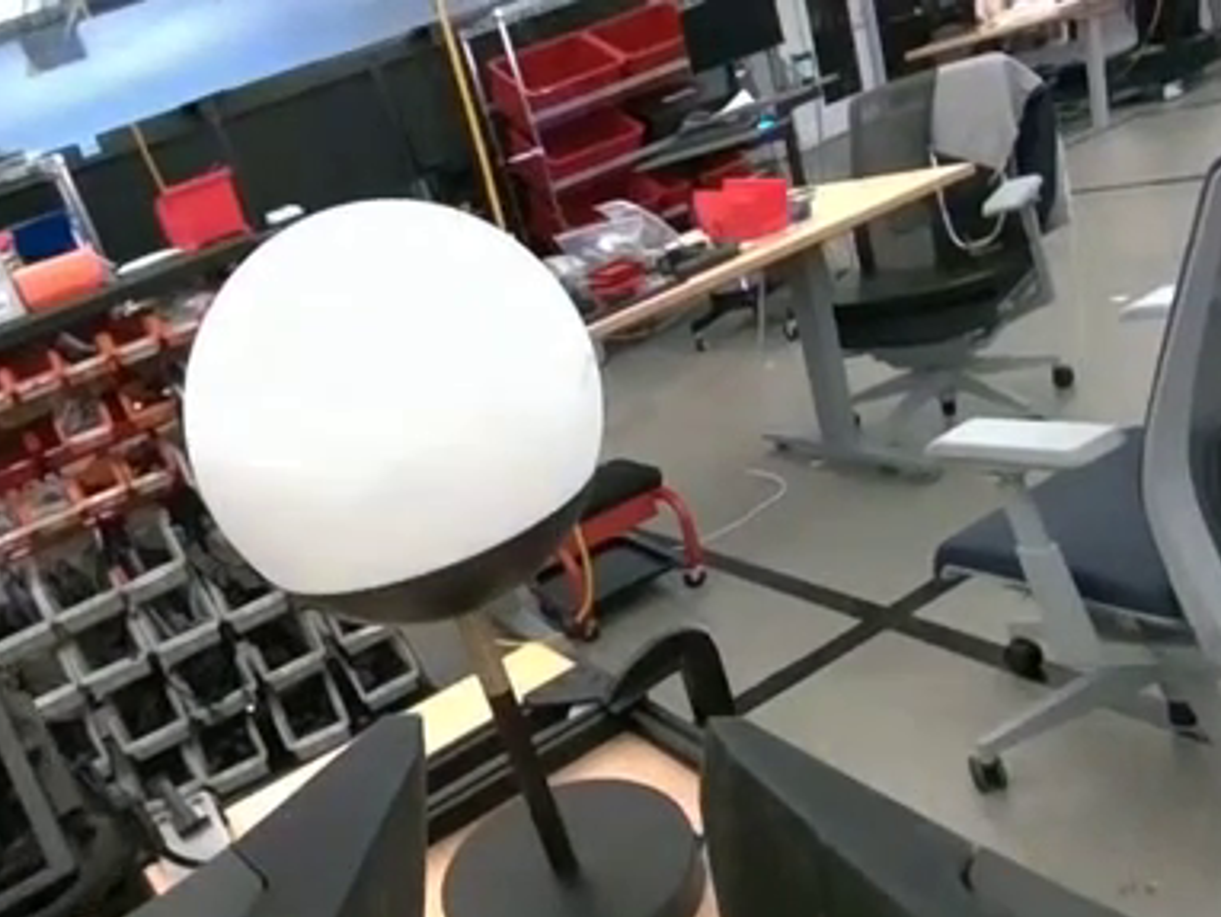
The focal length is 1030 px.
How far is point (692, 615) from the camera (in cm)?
262.9
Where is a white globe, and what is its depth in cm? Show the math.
Location: (394, 385)
Edge pixels: (200, 483), (568, 299)
Apparent size = sqrt((568 - 200)^2 + (483 - 299)^2) = 411 px
Actual size: about 18.4 cm
Distance from the camera = focal length * actual size / apparent size = 1030 * 18.4 / 411 = 46.1 cm
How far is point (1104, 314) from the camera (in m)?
3.46
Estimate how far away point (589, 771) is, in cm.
70.6
